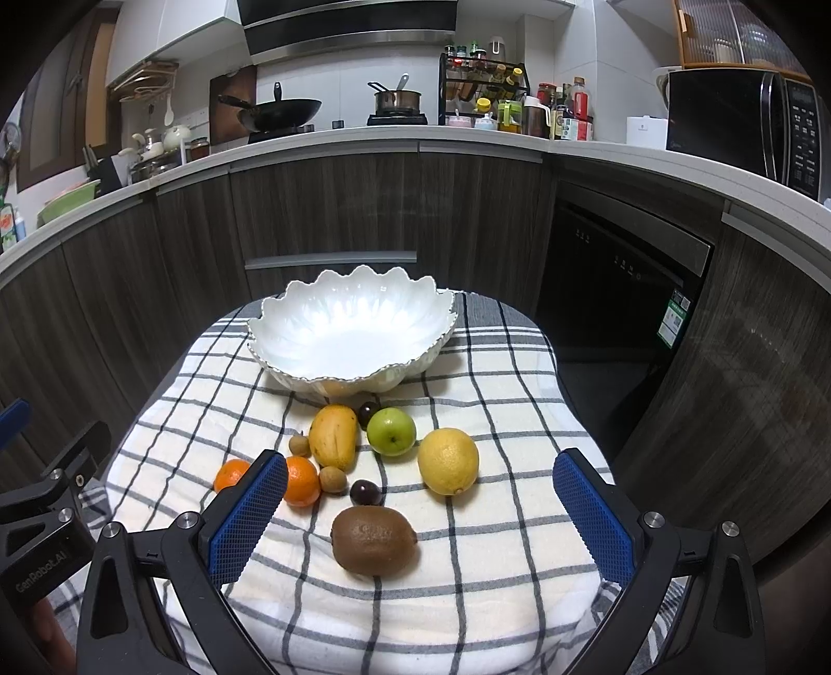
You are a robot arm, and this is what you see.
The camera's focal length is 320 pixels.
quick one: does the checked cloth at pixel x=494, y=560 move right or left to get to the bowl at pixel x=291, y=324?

left

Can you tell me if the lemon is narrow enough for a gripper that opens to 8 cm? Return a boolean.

true

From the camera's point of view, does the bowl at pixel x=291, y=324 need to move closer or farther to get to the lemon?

closer

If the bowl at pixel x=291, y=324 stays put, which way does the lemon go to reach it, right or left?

left

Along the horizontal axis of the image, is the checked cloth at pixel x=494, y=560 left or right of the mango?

right

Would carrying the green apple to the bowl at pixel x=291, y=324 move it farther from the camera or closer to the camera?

farther

